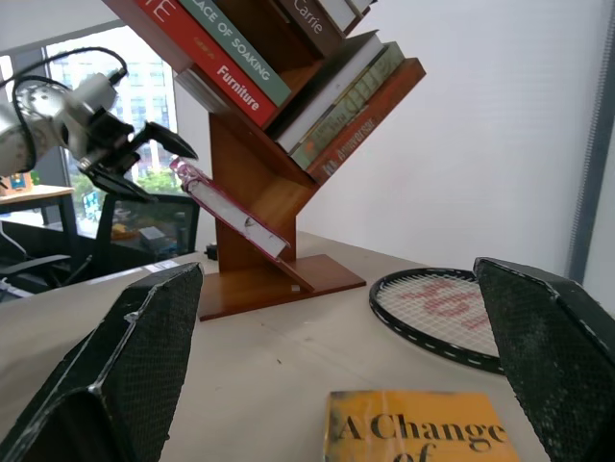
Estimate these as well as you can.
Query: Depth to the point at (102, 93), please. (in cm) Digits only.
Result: 44.8
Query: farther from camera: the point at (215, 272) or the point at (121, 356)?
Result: point at (215, 272)
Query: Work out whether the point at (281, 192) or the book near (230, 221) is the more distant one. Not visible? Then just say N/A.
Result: point at (281, 192)
